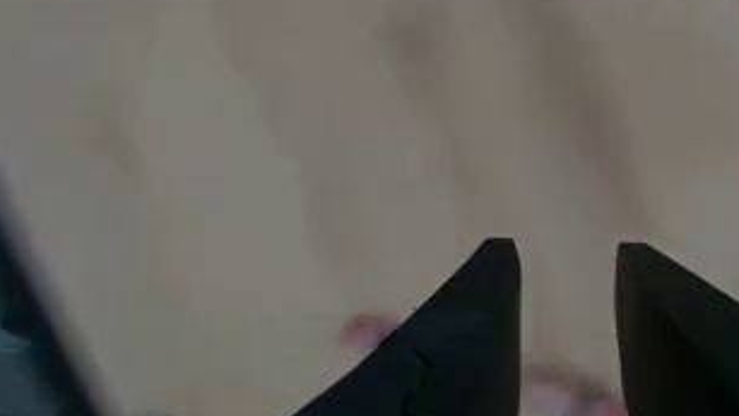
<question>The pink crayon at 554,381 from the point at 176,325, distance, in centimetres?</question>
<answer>Roughly 12.3 cm in a straight line.</answer>
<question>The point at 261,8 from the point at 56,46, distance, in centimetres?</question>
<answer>Roughly 7.3 cm in a straight line.</answer>
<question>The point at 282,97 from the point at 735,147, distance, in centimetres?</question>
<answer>Roughly 12.8 cm in a straight line.</answer>
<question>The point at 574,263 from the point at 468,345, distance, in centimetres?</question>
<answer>Roughly 14.8 cm in a straight line.</answer>
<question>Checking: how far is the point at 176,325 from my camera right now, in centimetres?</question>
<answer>The point at 176,325 sits about 27.0 cm away.</answer>
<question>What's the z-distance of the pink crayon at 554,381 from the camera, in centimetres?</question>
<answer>About 22.5 cm from the camera.</answer>
